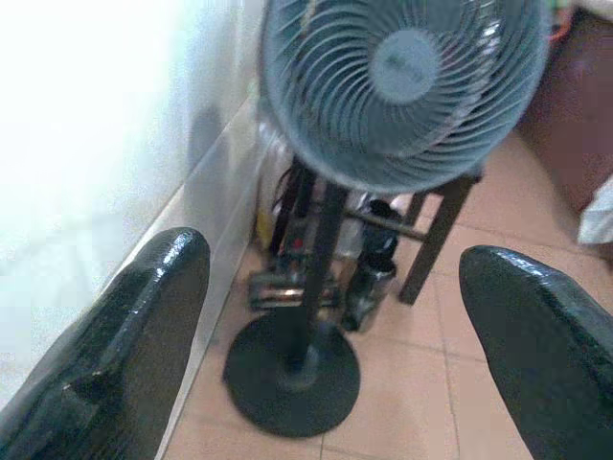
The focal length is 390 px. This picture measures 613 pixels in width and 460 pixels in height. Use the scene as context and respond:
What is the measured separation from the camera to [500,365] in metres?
0.085

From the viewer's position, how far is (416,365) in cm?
91.7

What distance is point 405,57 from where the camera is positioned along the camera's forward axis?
1.106 feet

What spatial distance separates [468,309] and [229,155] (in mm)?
592

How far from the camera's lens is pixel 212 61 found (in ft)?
1.495

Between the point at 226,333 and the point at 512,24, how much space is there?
2.573 ft

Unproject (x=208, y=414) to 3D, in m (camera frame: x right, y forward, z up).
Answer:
(-0.205, 0.768, -0.367)

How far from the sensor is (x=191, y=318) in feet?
0.293

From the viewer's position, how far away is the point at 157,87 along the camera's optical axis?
34.0 cm

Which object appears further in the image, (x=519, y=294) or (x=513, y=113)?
(x=513, y=113)

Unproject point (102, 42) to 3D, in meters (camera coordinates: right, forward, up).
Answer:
(-0.137, 0.252, 0.122)

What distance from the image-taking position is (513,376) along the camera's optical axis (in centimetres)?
8.0

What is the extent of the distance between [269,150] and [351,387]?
580 millimetres

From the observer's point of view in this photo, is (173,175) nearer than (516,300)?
No

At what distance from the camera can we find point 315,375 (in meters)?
0.841

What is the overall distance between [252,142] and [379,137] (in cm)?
49.5

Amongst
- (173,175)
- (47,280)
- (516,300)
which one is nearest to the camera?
(516,300)

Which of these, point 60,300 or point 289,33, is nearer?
point 60,300

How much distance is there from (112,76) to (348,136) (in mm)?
206

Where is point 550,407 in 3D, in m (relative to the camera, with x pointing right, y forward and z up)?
(0.042, 0.069, -0.032)

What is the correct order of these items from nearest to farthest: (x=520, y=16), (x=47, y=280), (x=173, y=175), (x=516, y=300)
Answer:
(x=516, y=300) < (x=47, y=280) < (x=520, y=16) < (x=173, y=175)

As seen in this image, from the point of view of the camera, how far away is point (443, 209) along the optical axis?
859 millimetres

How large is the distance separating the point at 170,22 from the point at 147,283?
1.116 feet
